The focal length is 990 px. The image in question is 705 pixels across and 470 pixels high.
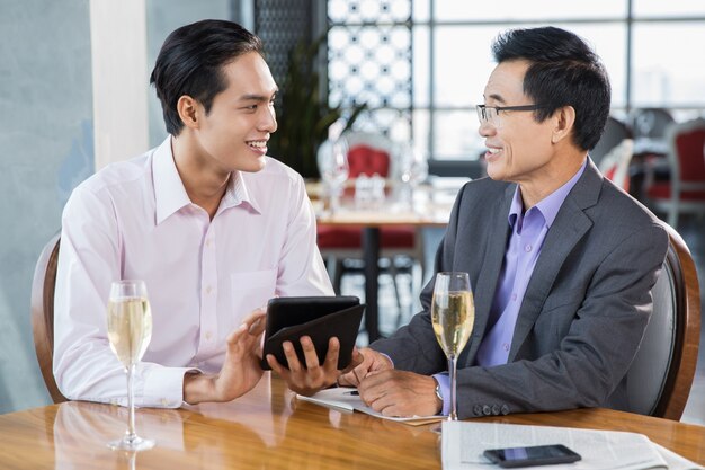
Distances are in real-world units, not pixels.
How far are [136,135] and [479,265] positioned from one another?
4.48 feet

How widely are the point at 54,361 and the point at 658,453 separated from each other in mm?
1084

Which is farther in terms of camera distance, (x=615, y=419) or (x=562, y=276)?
(x=562, y=276)

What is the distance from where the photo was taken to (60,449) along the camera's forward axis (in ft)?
4.76

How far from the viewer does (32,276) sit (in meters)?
2.73

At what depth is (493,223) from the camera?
6.89 ft

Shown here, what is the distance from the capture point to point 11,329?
2.74 meters

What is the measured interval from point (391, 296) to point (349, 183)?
1416 mm

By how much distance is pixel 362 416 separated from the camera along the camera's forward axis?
1.61 m

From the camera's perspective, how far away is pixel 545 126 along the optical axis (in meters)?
1.98

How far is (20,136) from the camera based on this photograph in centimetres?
265

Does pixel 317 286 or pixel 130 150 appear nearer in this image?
pixel 317 286

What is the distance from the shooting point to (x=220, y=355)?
2121mm

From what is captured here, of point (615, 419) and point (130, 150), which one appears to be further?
point (130, 150)

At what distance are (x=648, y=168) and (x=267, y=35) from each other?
3.62 m

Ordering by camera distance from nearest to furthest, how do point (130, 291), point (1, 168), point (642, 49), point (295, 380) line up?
1. point (130, 291)
2. point (295, 380)
3. point (1, 168)
4. point (642, 49)

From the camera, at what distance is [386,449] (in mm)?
1446

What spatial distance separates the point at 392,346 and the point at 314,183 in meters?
3.89

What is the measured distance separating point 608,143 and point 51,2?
6.87 meters

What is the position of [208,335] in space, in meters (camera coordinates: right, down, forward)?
(-0.30, 0.21, 2.09)

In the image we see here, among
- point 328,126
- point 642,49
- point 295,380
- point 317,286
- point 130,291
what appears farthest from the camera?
point 642,49

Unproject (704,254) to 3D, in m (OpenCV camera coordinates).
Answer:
(2.89, 0.16, 8.11)

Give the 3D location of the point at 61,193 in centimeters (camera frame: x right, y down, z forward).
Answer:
(-80, -11, 272)
